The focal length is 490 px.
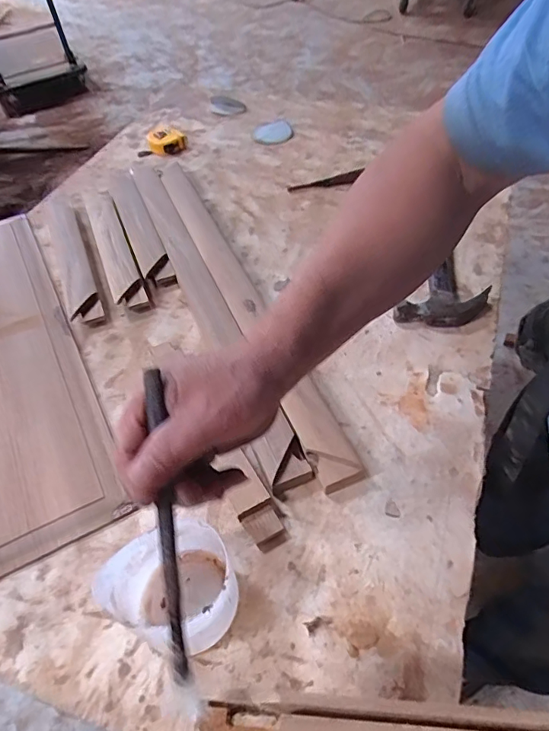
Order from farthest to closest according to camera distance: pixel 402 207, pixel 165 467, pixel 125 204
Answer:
pixel 125 204 > pixel 402 207 > pixel 165 467

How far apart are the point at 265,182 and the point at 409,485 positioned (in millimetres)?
669

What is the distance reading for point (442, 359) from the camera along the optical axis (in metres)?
0.63

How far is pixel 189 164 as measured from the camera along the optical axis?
1.01m

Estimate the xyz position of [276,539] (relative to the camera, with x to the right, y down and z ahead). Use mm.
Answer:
(2, 177, 495)

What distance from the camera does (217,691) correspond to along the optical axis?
1.343 ft

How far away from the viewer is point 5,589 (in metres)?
0.48

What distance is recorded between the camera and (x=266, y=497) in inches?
19.68

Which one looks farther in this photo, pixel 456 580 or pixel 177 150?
pixel 177 150

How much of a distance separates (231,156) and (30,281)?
0.49 meters

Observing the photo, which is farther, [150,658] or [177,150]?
[177,150]

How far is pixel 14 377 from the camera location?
2.138 feet

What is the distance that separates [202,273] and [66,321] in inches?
8.27

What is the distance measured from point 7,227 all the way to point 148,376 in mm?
744

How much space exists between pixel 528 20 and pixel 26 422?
2.011 ft

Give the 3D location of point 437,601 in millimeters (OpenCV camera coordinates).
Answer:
(150, 217, 445)

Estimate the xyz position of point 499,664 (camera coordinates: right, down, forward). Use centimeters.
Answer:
(40.2, 53.3, 85.8)

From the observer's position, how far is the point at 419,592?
17.77 inches

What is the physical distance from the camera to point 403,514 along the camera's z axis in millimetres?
503

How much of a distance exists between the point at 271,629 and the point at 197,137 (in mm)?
994

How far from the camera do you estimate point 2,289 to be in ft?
2.49

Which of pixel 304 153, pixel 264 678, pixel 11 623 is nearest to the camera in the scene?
pixel 264 678

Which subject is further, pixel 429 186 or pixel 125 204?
pixel 125 204
